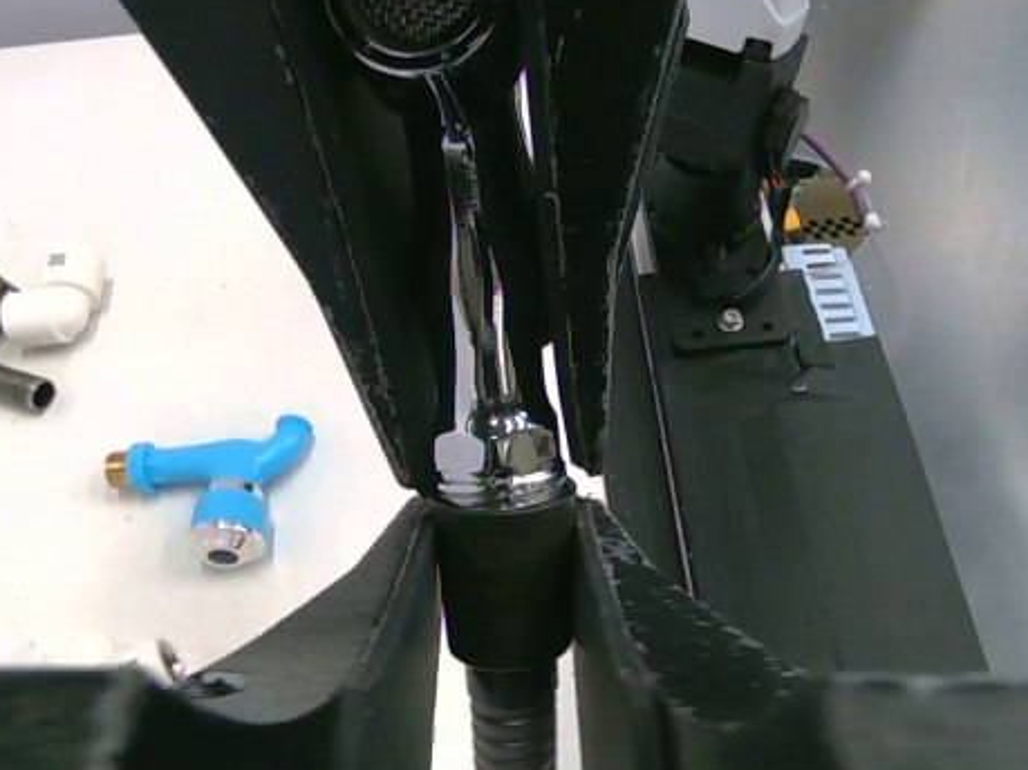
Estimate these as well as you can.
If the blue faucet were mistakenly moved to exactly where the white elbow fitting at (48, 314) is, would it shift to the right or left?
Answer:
Left
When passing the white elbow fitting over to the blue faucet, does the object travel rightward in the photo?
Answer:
Yes
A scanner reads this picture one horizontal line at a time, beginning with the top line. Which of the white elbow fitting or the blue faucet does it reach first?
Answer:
The white elbow fitting
